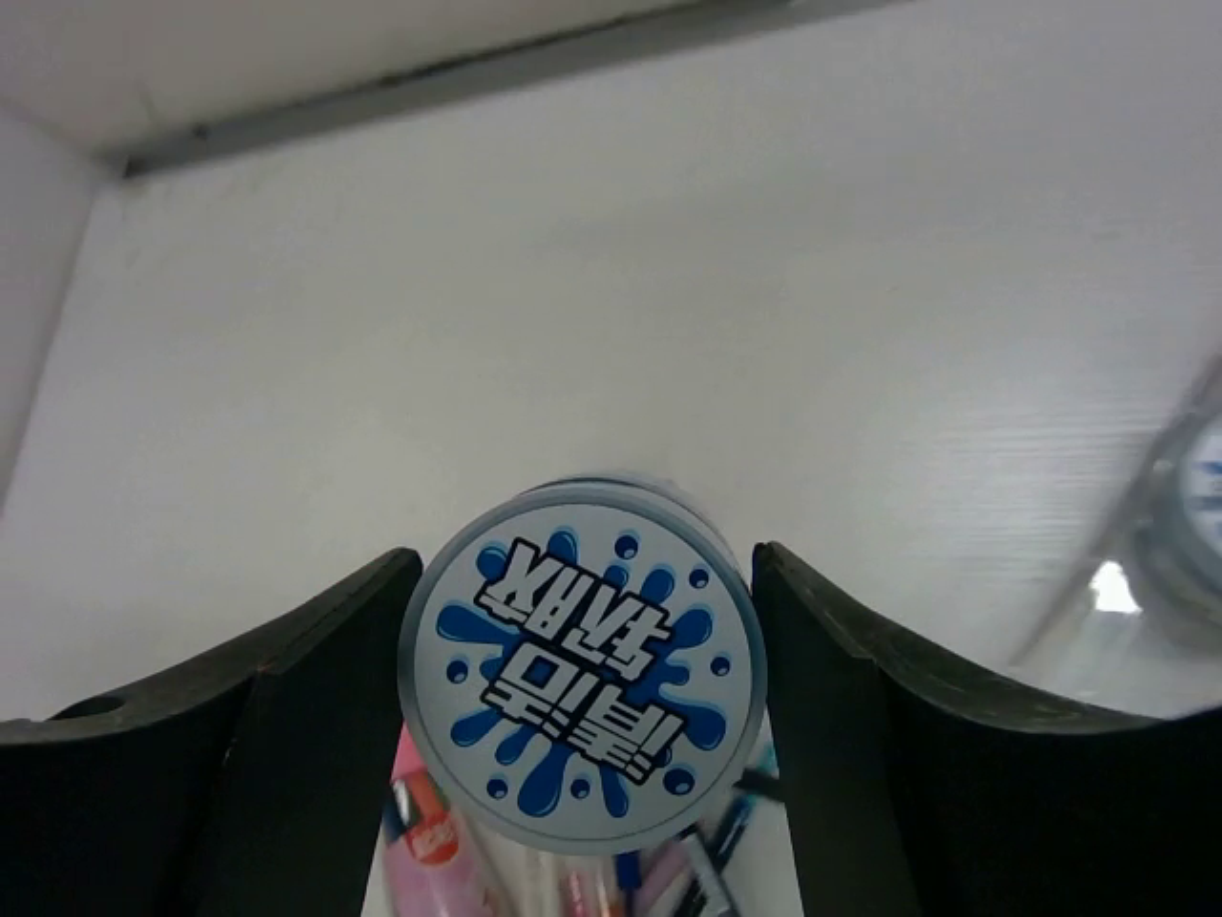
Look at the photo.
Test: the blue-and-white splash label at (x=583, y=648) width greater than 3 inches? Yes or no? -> no
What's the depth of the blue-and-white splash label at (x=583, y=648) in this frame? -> About 4.9 inches from the camera.
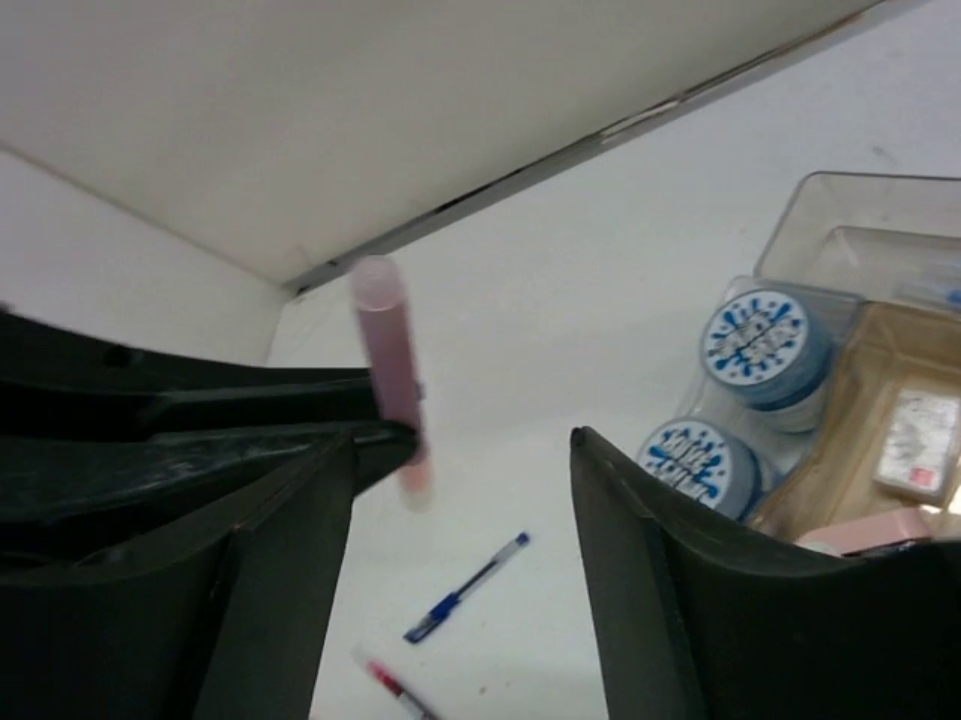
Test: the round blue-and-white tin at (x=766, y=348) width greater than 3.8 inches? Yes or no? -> no
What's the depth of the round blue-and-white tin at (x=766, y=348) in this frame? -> About 12.6 inches from the camera.
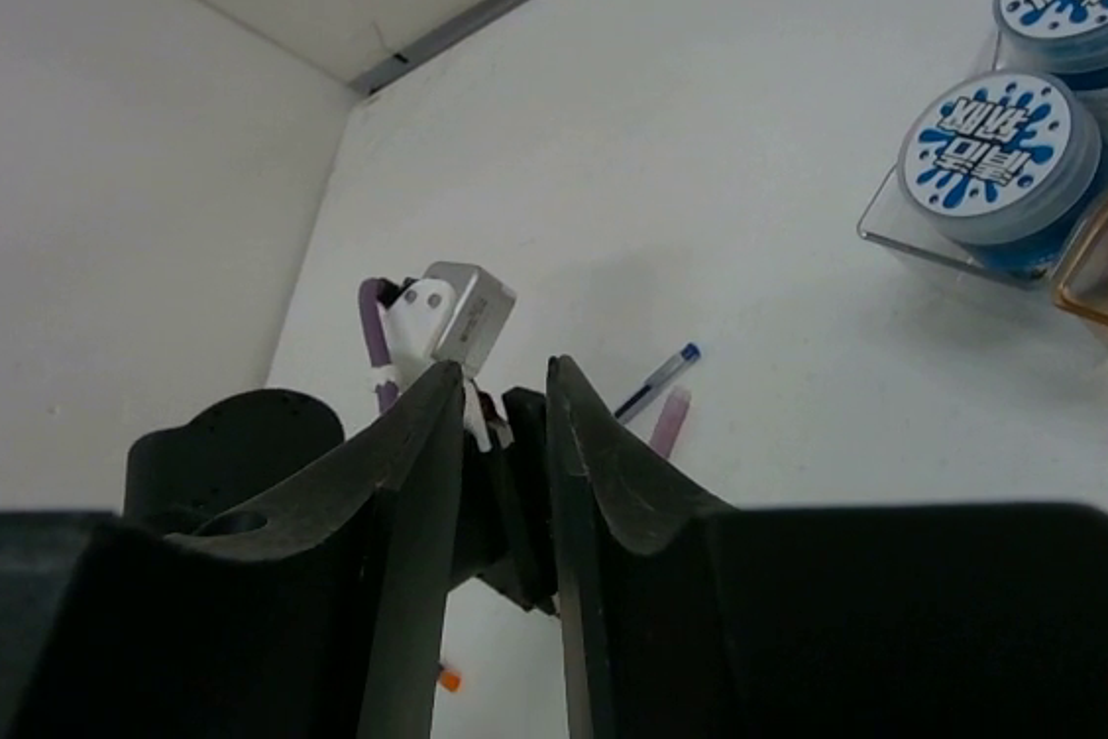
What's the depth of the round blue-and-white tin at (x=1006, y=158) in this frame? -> About 10.6 inches from the camera.
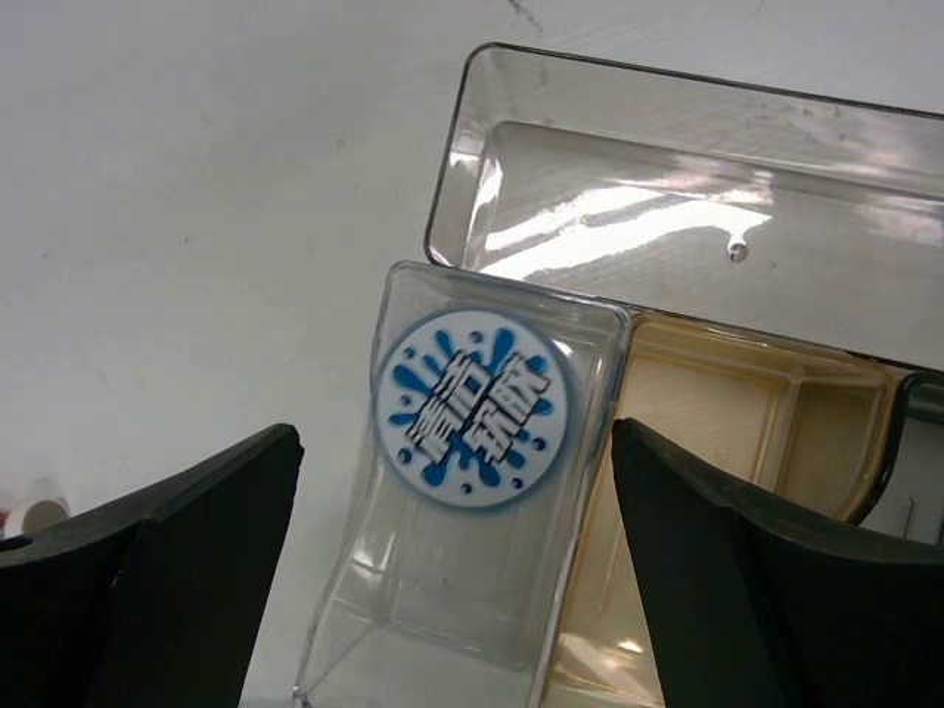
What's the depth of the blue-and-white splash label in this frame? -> About 7.0 inches from the camera.
